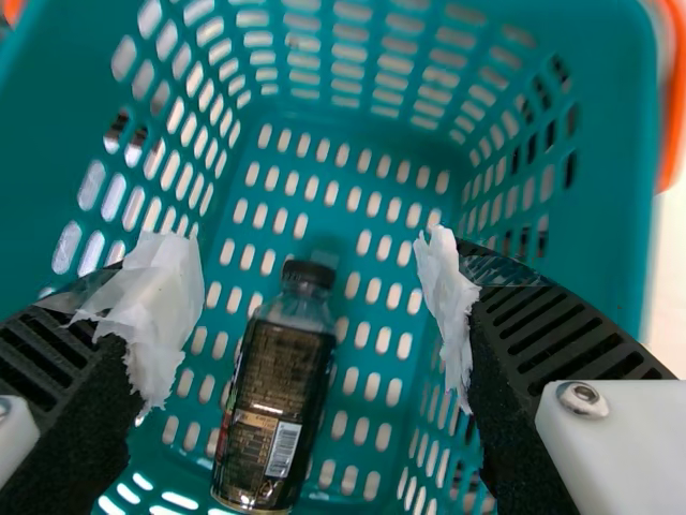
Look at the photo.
### Report the depth value at the spot at x=569, y=233. Give it in inches.
8 inches

### Along the viewing direction, how far away is the spot at x=210, y=318, in inches?
13 inches

### Now determine: the spot at x=478, y=116 or the spot at x=657, y=166, which is farther from the camera?
The spot at x=478, y=116

### Order the spot at x=342, y=454 and the spot at x=74, y=494 by distance to the camera: which is closest?
The spot at x=74, y=494

### Depth of the spot at x=258, y=390 from the viewer, in inches?
10 inches

### Estimate the true distance between the spot at x=342, y=454 and the spot at x=569, y=233. Give it in inches.
9 inches

